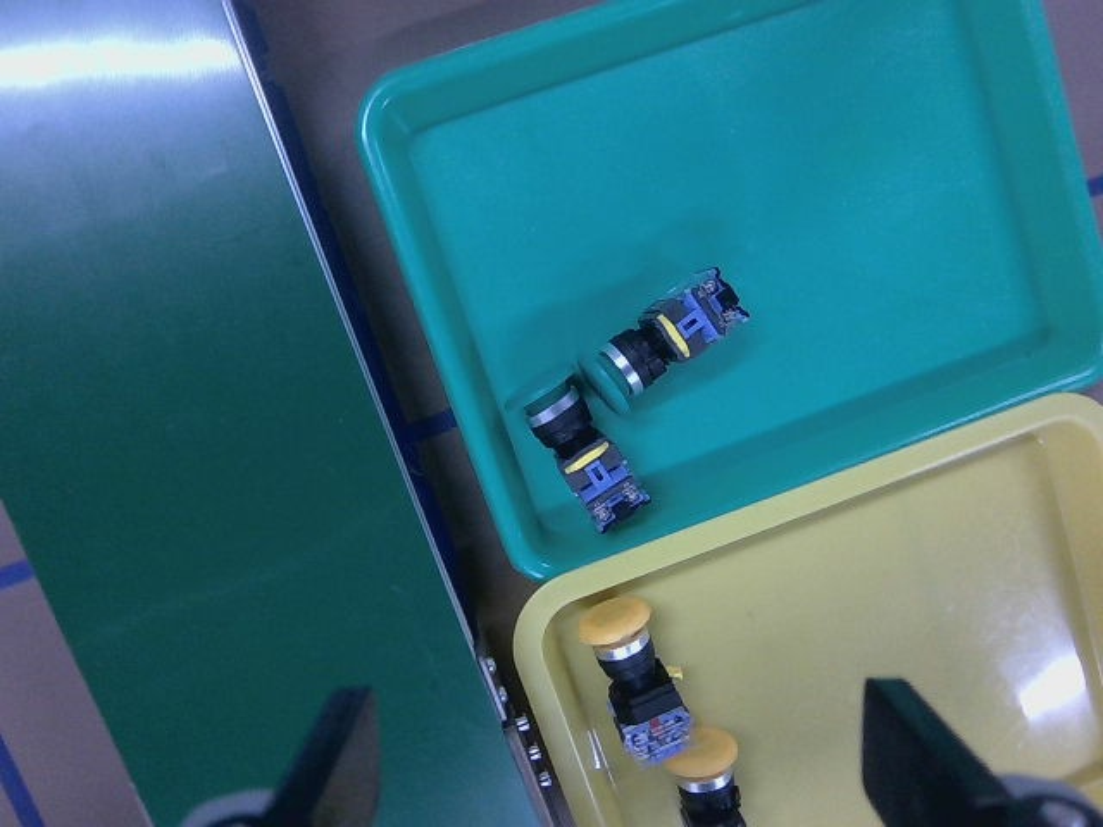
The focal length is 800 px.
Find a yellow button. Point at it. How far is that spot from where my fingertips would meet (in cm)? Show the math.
Where the fingertips would meet: pixel (613, 702), depth ≈ 16.0 cm
Yellow button: pixel (614, 621), depth ≈ 39.6 cm
Forward = object depth - fingertip depth = 39.6 - 16.0 = 23.6 cm
Right of the fingertips ≈ 1.8 cm
Down from the fingertips ≈ 4.5 cm
Distance = sqrt(forward^2 + right^2 + down^2) = sqrt(23.6^2 + 1.8^2 + 4.5^2) = 24.1 cm
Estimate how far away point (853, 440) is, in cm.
41.4
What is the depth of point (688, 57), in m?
0.395
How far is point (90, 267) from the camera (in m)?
0.311
